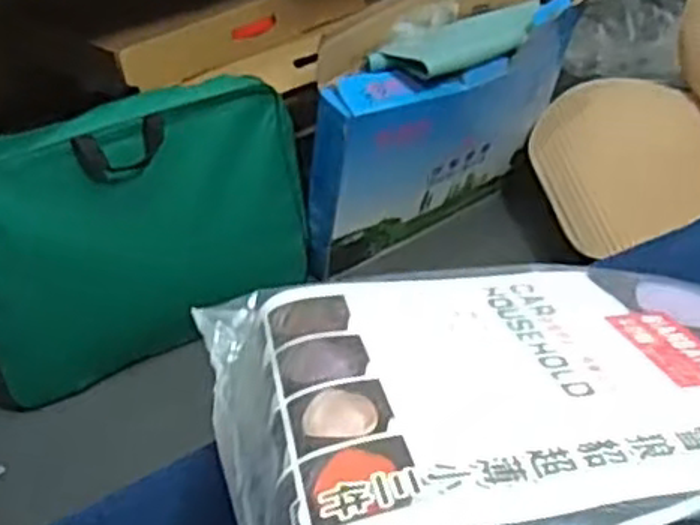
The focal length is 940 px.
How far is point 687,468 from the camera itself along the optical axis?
0.376 meters

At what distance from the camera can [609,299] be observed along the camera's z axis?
0.534 metres

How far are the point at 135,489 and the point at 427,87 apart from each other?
129.7cm

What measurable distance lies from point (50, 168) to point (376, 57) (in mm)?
616

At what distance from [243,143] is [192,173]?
0.112 metres

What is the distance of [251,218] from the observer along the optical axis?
1.733m

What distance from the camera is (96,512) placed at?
0.497 m

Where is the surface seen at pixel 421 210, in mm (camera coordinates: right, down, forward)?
(150, -108, 1958)

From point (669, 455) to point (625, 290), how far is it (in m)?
0.179

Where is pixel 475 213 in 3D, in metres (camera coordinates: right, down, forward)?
(0.286, -0.111, 2.128)

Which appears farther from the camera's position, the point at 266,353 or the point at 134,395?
the point at 134,395

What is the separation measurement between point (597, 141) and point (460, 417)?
67.16 inches

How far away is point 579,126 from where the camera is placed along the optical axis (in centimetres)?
202.6

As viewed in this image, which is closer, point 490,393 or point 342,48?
point 490,393

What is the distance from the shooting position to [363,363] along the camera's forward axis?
1.531ft

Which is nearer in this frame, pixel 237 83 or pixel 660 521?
pixel 660 521

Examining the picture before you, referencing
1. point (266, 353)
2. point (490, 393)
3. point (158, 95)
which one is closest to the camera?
point (490, 393)

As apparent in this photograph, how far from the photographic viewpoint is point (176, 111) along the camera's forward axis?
1595mm

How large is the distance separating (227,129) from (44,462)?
664mm

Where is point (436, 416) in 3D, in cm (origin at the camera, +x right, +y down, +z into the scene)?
(3.9, 6.8, 41.7)

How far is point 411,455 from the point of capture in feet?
1.282

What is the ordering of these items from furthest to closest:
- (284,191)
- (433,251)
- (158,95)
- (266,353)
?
(433,251), (284,191), (158,95), (266,353)

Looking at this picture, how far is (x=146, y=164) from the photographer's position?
1590 millimetres
